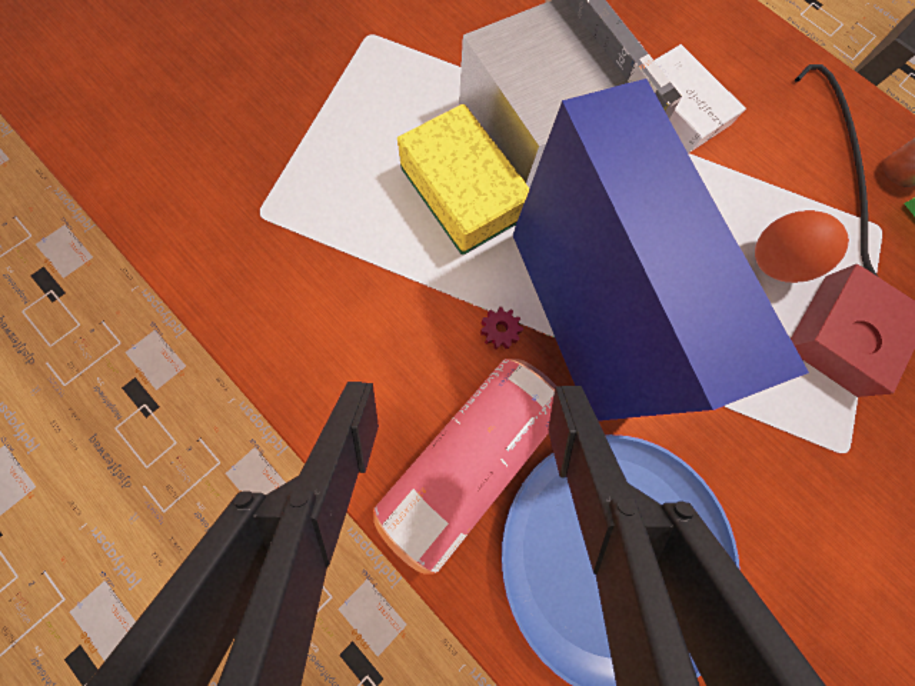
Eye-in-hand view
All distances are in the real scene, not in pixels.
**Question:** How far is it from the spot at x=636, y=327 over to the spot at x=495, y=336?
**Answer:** roughly 11.3 cm

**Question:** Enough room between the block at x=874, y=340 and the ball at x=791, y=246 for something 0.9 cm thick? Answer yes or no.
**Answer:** yes

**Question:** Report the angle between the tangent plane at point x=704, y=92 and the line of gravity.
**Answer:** roughly 90°

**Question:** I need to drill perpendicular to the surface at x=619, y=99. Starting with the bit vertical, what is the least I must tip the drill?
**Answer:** roughly 0°

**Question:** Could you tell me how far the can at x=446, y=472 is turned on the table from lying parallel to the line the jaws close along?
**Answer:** roughly 50°

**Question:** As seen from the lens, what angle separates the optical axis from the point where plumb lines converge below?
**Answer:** roughly 14°

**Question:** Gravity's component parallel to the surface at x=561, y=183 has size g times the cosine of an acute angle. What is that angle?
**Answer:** roughly 0°

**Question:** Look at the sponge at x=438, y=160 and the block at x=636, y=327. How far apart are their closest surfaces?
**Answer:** roughly 0.5 cm

